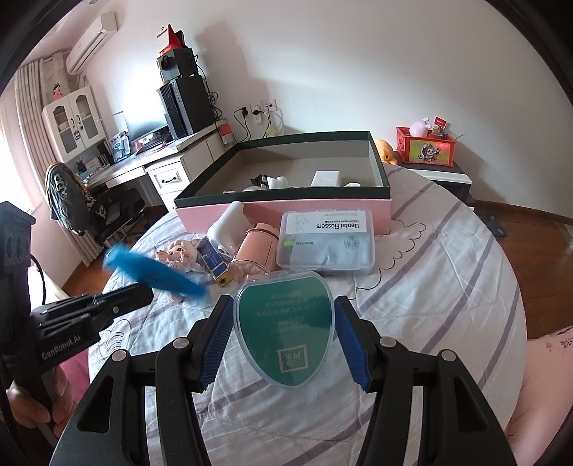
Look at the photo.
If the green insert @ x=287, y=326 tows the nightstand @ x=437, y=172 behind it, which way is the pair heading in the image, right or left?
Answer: left
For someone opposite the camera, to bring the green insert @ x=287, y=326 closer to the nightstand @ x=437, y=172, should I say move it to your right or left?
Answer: left
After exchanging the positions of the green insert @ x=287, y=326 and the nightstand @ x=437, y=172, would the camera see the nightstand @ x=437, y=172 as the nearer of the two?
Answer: yes
